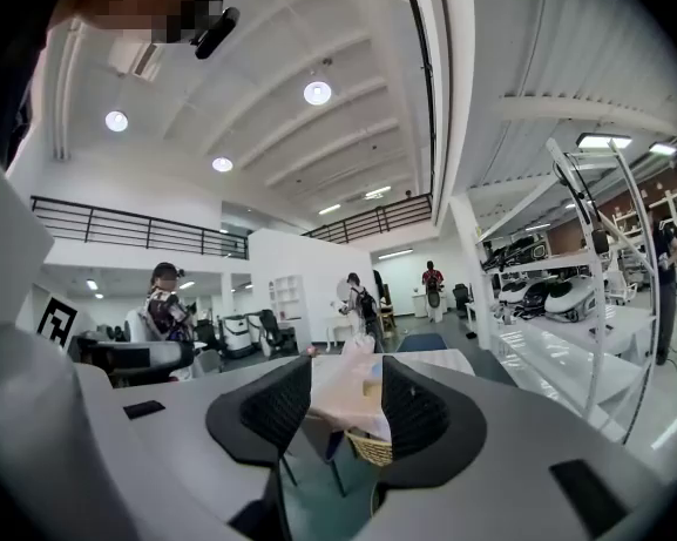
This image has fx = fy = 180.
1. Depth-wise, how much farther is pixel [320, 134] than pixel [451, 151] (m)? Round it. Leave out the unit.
3.4
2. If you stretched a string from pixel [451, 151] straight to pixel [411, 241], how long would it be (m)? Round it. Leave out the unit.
3.4
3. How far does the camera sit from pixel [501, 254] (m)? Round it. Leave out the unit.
1.5
